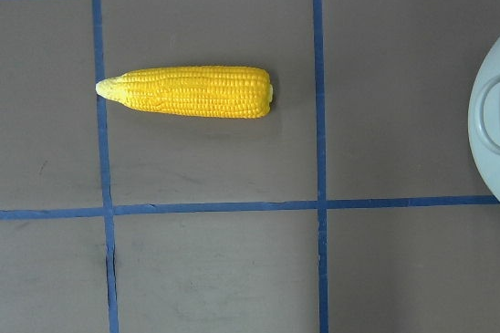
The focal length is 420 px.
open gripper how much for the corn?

47mm

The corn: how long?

184mm

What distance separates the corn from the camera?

421mm

